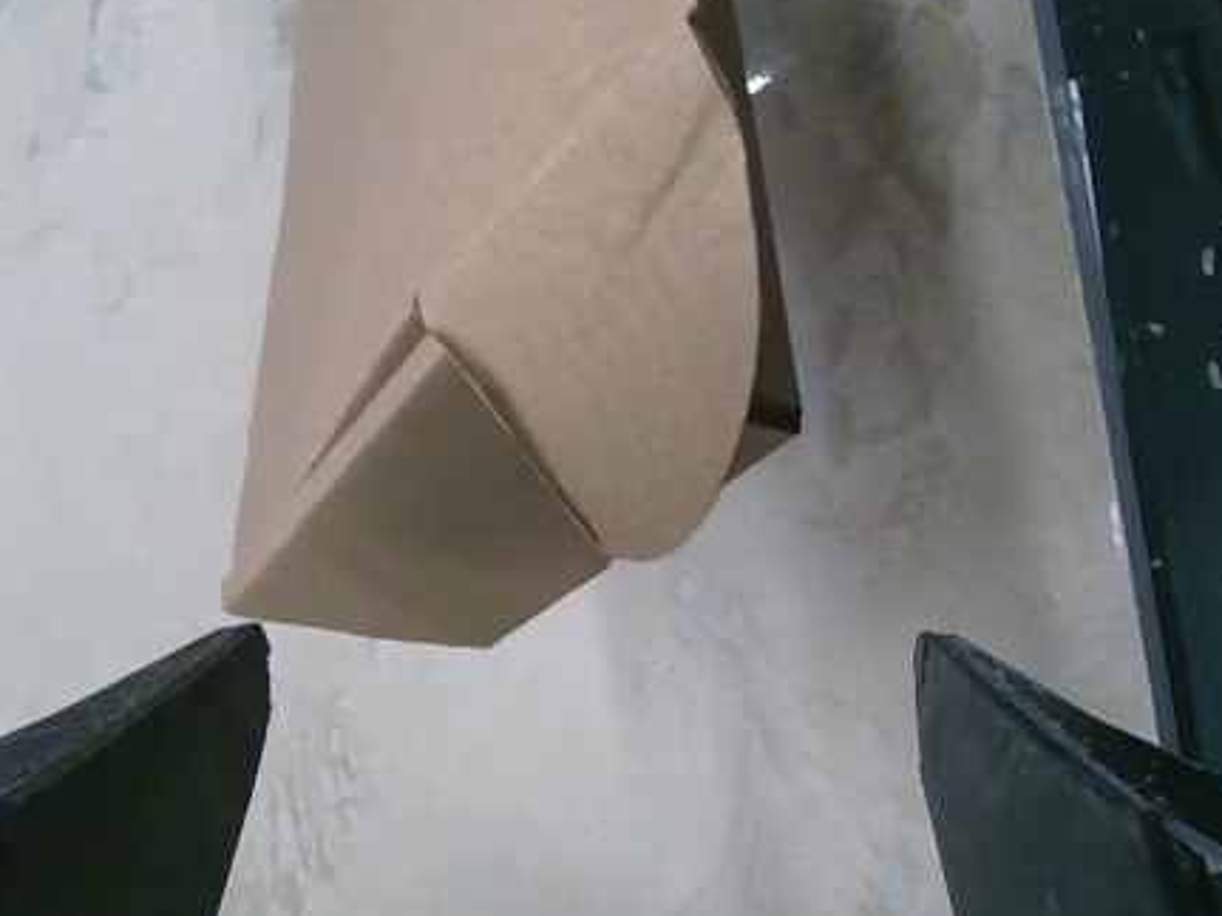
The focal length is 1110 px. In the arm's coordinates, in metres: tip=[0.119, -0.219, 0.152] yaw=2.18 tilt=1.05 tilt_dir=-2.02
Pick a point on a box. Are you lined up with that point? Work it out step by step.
Box: pixel (525, 364)
Where the gripper would land if it went straight down: (1007, 580)
Offset right in the image ≈ 0.018 m (measured parallel to the ground, though from here the point appears left of the landing spot)
Offset up in the image ≈ 0.034 m
Image right, in the arm's axes = (cos(yaw), sin(yaw)) = (cos(2.18), sin(2.18)) = (-0.572, 0.820)
Image up, in the arm's axes = (-sin(yaw), cos(yaw)) = (-0.820, -0.572)
Move = offset right × image right + offset up × image up = 0.018 × (-0.572, 0.820) + 0.034 × (-0.820, -0.572) = (-0.038, -0.005) m
New position = tip + move = (0.119, -0.219) + (-0.038, -0.005) = (0.081, -0.224) m
Distance to move = √((-0.038)² + (-0.005)²) = 0.038 m
Lined up (within 0.02 m)? 0.038 ≥ 0.02, so no
